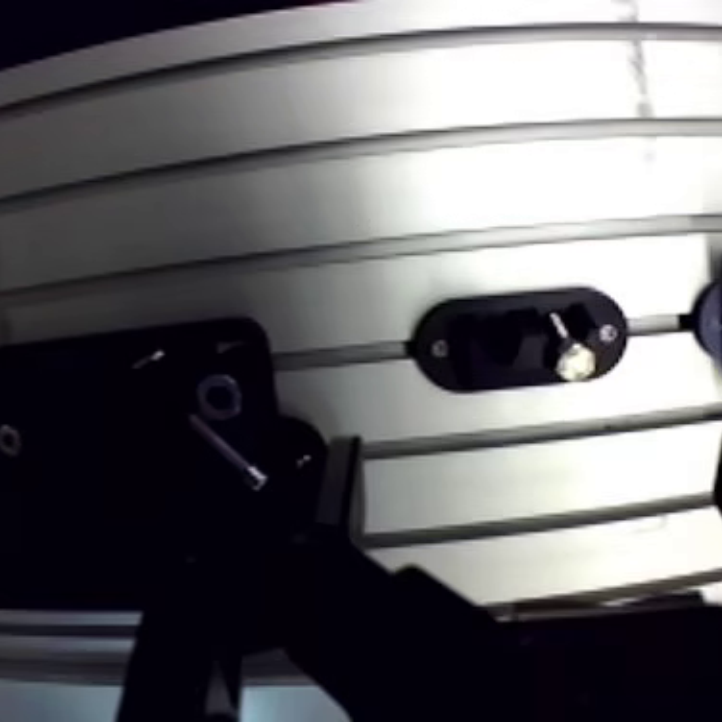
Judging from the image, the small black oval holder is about 4.3in long.
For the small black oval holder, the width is 1.8in.
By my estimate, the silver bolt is 12.1in from the camera.
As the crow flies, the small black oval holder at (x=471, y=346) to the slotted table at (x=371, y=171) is 3.7in.
